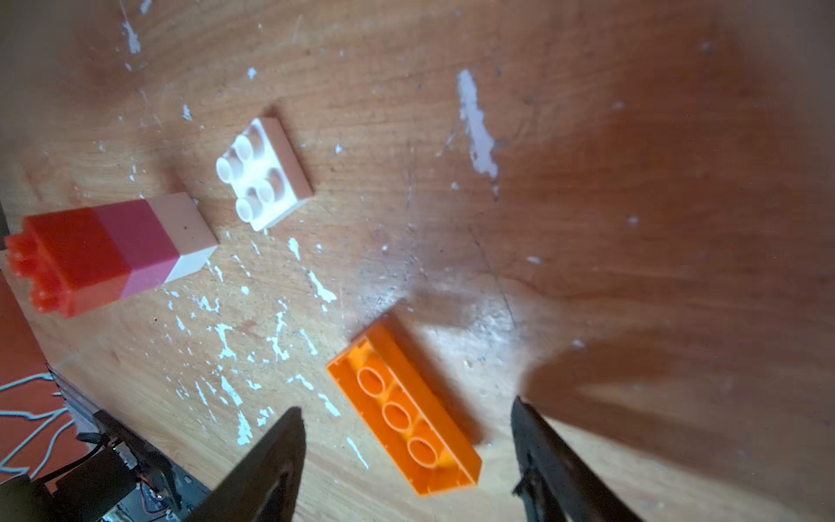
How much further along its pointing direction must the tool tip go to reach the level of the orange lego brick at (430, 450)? 0.9 centimetres from the fingertips.
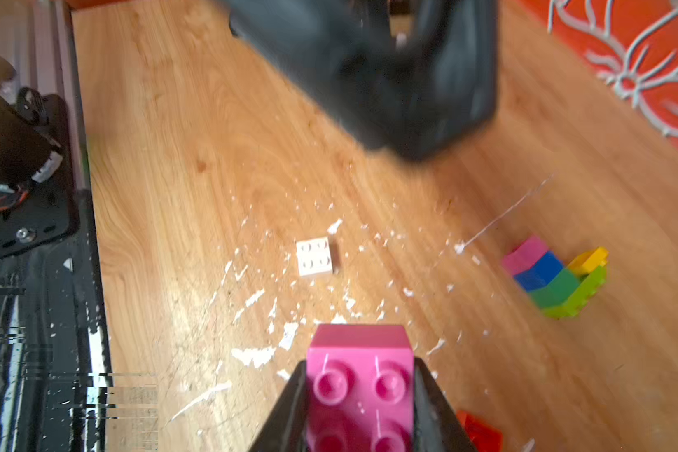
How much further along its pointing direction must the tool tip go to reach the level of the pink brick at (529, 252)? 20.0 centimetres from the fingertips.
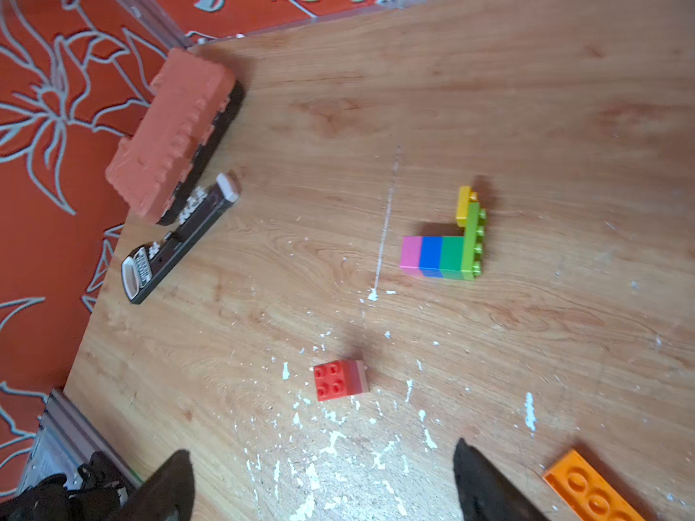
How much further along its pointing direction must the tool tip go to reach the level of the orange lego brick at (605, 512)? 7.9 centimetres from the fingertips.
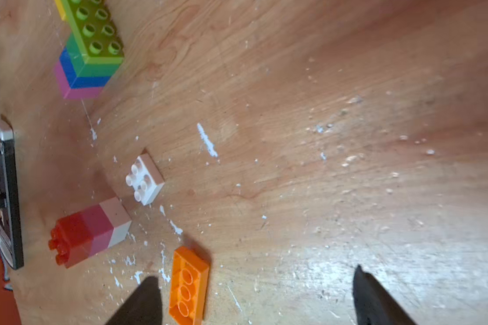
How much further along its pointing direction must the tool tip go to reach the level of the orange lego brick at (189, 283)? 9.6 centimetres from the fingertips.
